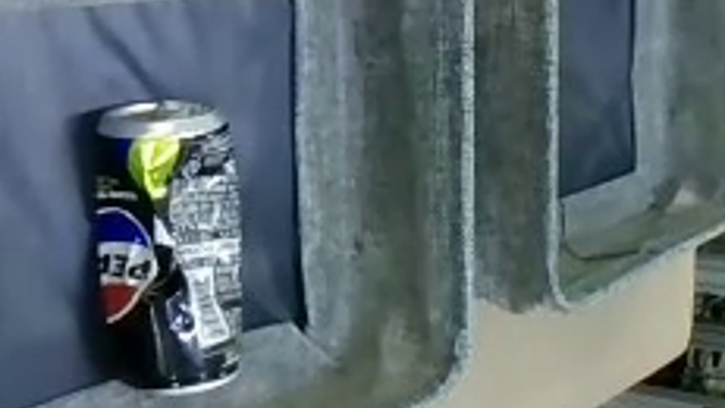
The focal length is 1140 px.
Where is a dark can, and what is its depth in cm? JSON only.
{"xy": [167, 180], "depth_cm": 42.4}
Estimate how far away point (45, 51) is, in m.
0.41
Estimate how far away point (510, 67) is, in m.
0.57
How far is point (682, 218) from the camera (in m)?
0.82
